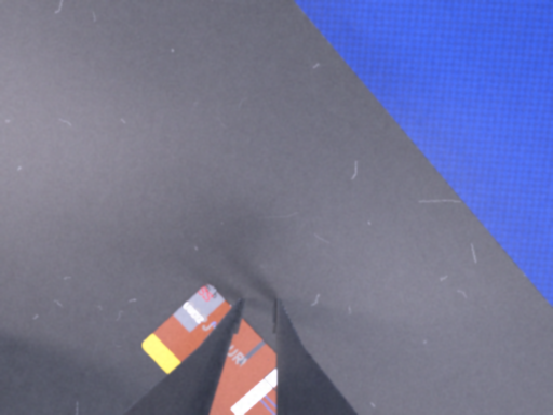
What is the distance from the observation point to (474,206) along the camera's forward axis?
2.544 feet

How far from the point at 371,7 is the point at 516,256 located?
0.97 meters

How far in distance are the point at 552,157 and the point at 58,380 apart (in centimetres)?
125.1

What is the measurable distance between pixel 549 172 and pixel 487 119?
27.3 centimetres

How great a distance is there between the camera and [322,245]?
12.7 centimetres

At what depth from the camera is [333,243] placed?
0.13m

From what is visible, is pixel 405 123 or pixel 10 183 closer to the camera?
pixel 10 183

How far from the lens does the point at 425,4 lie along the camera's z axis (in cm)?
74.8

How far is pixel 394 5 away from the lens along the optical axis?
750 millimetres

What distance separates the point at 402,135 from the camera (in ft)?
0.41

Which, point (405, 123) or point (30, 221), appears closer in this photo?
point (30, 221)

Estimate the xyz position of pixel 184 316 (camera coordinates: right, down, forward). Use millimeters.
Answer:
(-52, 62, 130)

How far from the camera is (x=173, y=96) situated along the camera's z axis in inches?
4.92

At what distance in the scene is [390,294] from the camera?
0.13m

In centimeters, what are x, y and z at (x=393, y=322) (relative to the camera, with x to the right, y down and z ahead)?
(6.6, 6.5, 12.9)

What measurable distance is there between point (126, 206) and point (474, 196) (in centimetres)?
99.3

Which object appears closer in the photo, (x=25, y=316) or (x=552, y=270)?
(x=25, y=316)

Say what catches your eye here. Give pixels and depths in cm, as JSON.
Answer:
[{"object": "card", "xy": [243, 362], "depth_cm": 13.0}]
